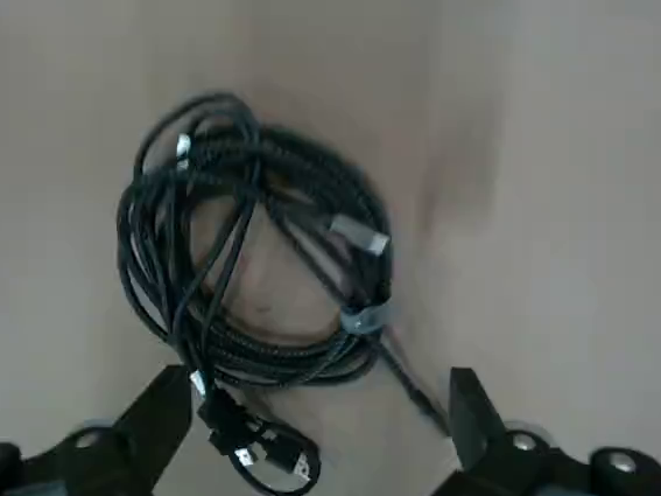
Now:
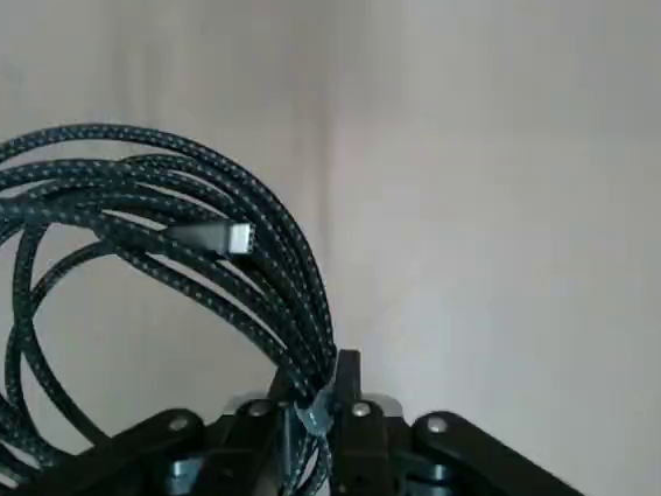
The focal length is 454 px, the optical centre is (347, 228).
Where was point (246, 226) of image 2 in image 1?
moved
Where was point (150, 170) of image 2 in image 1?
moved
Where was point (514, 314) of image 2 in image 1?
out of view
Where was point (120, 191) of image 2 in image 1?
moved
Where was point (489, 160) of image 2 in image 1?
out of view
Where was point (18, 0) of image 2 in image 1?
out of view
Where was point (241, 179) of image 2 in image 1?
moved
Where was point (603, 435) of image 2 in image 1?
out of view
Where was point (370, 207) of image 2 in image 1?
out of view
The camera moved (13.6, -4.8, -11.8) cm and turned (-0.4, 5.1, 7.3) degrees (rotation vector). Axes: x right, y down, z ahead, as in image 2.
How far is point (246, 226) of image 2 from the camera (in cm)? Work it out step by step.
Same point in image 1: it moved, so can't triangulate
Depth by eye: about 13.3 cm
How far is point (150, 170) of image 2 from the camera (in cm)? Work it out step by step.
Same point in image 1: it moved, so can't triangulate
Depth by eye: about 13.6 cm
